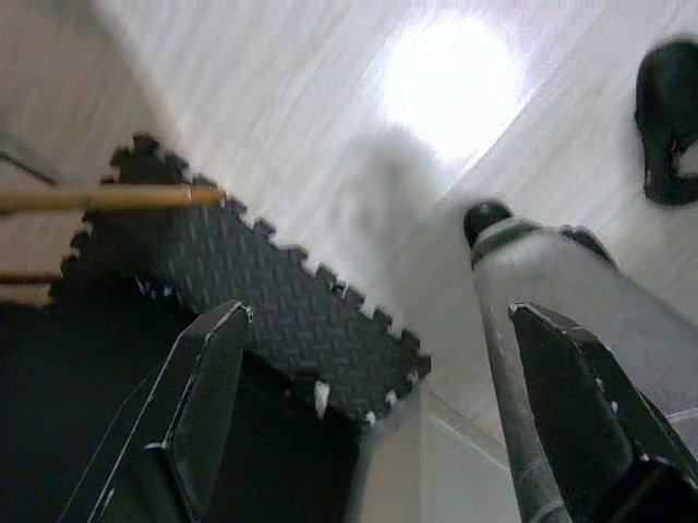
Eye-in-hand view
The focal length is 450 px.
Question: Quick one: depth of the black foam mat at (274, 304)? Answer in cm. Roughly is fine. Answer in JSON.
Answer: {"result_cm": 73}

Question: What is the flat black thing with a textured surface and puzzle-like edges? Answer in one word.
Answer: Mat

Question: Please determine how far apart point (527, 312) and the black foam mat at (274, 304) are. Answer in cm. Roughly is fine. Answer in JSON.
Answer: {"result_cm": 65}

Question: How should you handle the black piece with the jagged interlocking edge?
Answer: Grip it gently by its edge, since it looks like soft foam that could tear.

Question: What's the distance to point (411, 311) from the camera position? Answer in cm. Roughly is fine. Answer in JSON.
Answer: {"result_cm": 71}

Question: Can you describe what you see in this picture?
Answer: Your dark gripper jaws are in front of a pale, shiny floor with a black interlocking foam mat, a brown stick-like object at the left, and a grey object with black parts at the right.

